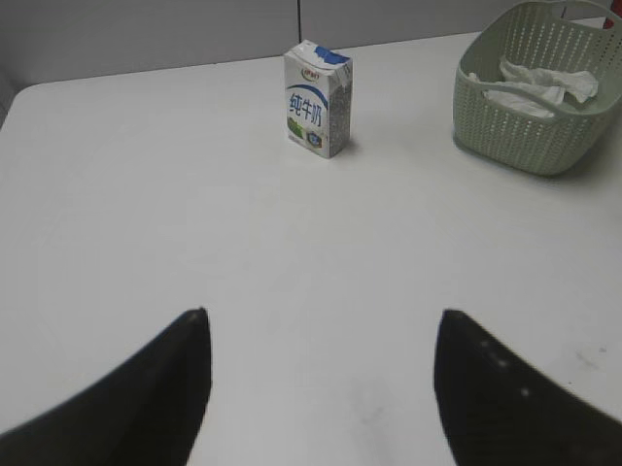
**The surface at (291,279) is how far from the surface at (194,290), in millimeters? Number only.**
84

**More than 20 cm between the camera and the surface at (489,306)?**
yes

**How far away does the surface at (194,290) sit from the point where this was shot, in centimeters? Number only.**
41.6

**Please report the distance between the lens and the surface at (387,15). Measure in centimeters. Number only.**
65.7

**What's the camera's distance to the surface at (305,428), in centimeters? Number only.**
33.7

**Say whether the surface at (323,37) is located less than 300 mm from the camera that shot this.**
no

